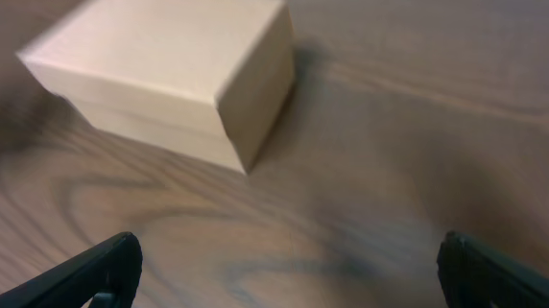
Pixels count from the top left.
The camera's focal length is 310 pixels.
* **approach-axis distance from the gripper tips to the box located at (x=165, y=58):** 7 inches
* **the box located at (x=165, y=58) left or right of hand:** Left
